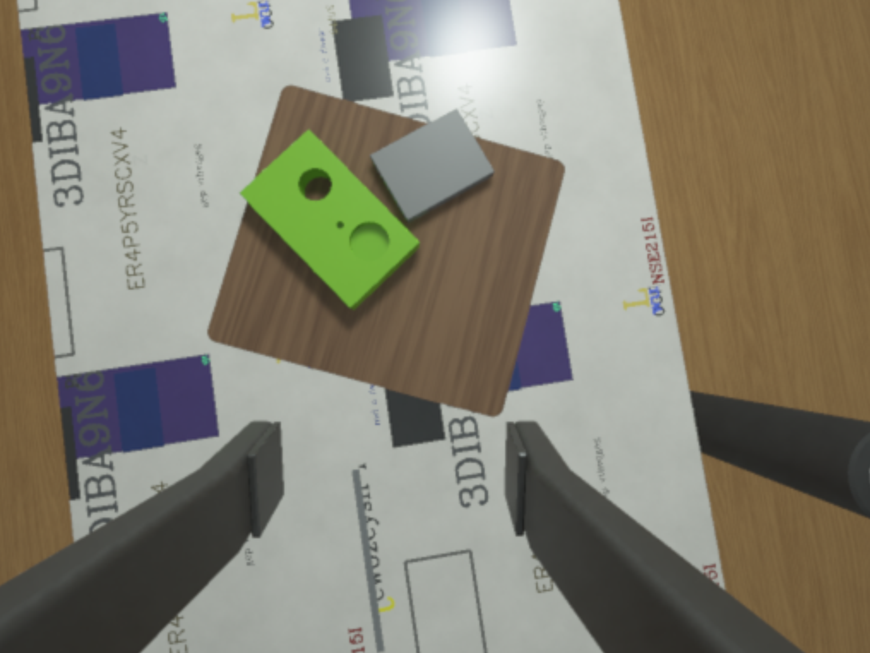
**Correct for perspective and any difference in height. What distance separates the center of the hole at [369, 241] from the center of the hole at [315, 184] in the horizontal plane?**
about 0.07 meters

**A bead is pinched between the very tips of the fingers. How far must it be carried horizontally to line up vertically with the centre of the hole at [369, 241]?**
about 0.13 meters

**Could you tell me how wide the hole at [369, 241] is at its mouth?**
about 0.04 meters

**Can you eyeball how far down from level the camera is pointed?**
about 88 degrees

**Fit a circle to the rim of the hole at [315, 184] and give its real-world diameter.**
about 0.03 meters

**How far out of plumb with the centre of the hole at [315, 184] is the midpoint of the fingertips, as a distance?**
about 0.20 meters

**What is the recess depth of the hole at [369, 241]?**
about 0.01 meters

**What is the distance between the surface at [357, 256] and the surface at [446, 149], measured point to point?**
about 0.13 meters

